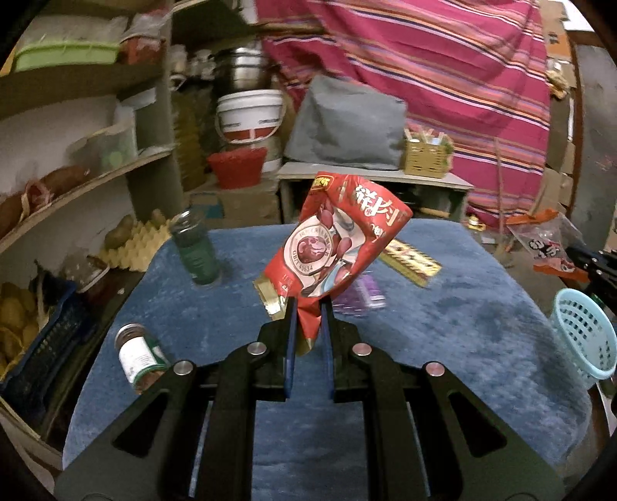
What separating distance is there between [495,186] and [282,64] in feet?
4.674

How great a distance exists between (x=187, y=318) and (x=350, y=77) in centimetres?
115.1

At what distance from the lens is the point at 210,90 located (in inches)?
34.23

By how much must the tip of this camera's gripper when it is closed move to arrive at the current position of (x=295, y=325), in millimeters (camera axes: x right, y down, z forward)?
(-5, -3, -40)

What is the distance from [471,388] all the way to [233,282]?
0.381 meters

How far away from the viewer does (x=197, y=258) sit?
1.077ft

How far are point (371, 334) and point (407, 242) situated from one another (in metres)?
0.251

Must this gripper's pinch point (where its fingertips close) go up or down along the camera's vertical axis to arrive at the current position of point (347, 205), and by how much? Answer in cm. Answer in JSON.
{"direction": "up", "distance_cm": 5.4}

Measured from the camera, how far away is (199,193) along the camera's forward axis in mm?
772

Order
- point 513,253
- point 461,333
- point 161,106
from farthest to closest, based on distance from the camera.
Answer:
point 513,253 > point 161,106 > point 461,333

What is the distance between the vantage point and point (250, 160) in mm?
778

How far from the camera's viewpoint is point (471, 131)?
100.1 cm

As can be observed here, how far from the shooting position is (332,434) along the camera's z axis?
0.176 meters

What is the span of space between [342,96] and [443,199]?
22.90 inches

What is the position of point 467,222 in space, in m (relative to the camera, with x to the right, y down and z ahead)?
(0.851, -0.124, 1.071)

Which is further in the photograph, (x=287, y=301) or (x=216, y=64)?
(x=216, y=64)

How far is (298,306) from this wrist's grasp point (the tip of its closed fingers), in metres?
0.026

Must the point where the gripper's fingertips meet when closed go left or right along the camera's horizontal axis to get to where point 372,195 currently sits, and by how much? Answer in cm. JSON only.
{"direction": "right", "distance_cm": 3.0}

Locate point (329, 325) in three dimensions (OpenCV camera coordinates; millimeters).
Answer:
(8, 31, 88)

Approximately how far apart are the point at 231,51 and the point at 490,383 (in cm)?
124.4

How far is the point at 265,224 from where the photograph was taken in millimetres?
778

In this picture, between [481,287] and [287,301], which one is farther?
[481,287]

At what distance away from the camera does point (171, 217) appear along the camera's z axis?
2.523 ft

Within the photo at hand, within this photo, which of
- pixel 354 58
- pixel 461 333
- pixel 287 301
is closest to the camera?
pixel 287 301

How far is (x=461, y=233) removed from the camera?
1.622 feet

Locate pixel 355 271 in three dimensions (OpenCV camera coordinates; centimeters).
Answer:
(2.0, 1.1, 10.2)

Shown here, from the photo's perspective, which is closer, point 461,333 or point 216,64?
point 461,333
